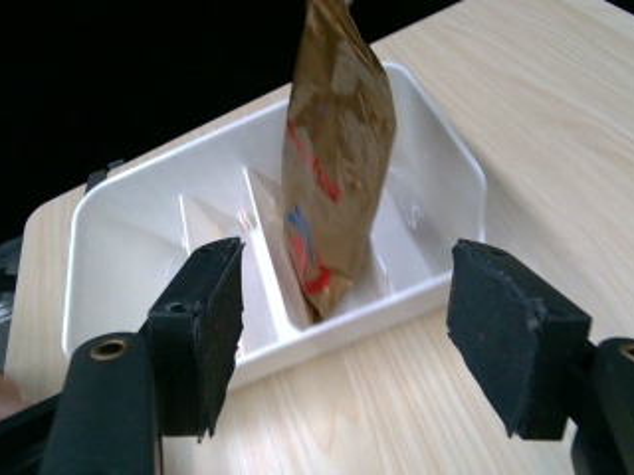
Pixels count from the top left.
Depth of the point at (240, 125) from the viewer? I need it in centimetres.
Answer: I'd say 28.6 centimetres.
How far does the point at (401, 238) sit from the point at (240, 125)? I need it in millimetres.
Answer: 137 millimetres
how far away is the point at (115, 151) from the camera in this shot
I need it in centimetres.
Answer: About 116.0 centimetres from the camera.
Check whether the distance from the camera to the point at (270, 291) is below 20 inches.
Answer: yes
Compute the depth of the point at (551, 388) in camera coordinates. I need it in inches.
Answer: The camera is 2.9 inches from the point at (551, 388).
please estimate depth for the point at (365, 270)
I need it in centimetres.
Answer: 30.1 centimetres, roughly.
